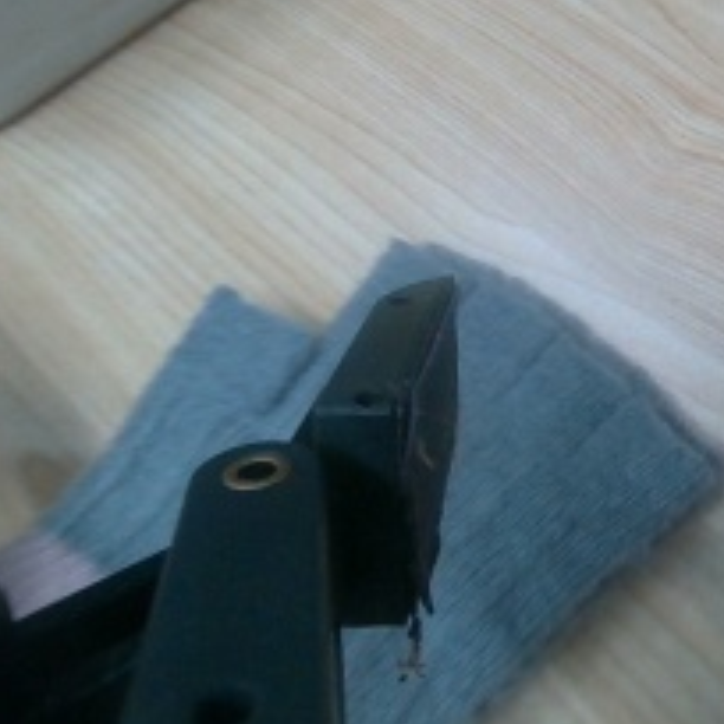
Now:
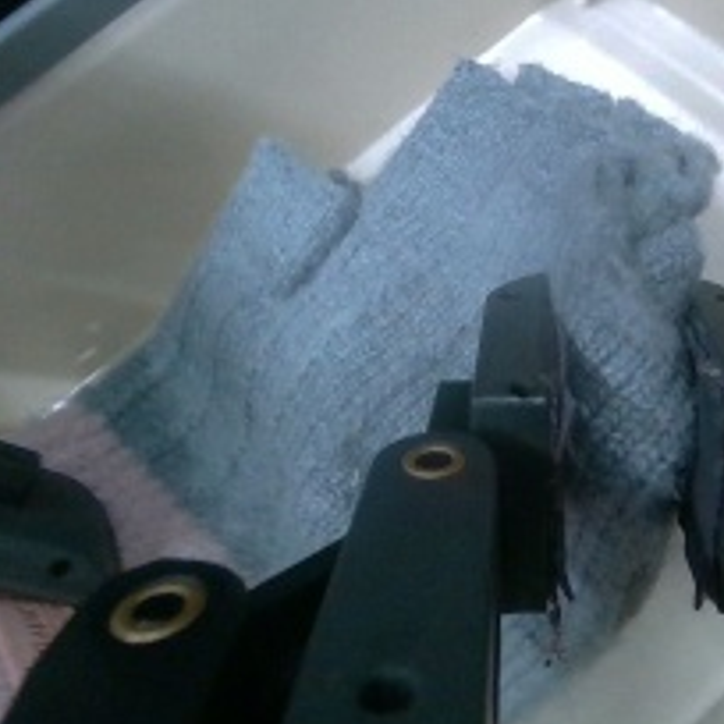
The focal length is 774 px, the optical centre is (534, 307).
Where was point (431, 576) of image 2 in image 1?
on the gripper
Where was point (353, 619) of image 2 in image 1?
on the gripper
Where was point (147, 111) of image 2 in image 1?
out of view
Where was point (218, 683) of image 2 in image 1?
on the gripper
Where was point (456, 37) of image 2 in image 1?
out of view
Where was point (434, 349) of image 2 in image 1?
out of view
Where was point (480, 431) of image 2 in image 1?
on the gripper
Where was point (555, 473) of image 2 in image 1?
on the gripper
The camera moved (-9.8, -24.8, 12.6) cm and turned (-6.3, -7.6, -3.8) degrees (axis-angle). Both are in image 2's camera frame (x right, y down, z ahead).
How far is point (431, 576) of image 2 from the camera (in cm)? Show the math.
In image 1: it moves with the camera, so can't triangulate
Depth ≈ 5.7 cm
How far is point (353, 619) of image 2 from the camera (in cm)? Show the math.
In image 1: it moves with the camera, so can't triangulate
Depth ≈ 5.3 cm
